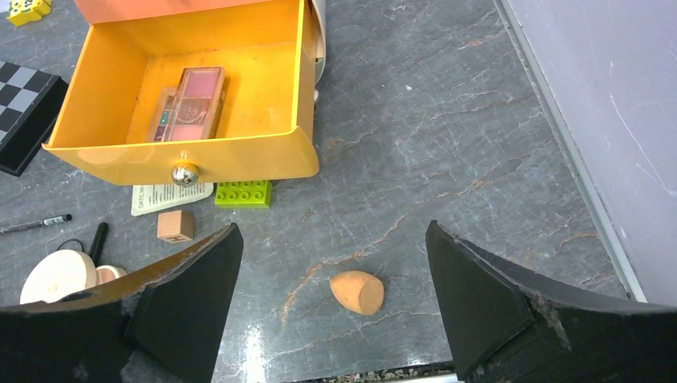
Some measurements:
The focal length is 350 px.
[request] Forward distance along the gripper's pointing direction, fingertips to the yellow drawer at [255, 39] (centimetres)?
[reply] Something like 28 cm.
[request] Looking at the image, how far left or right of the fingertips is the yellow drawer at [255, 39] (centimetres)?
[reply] It's 9 cm to the left.
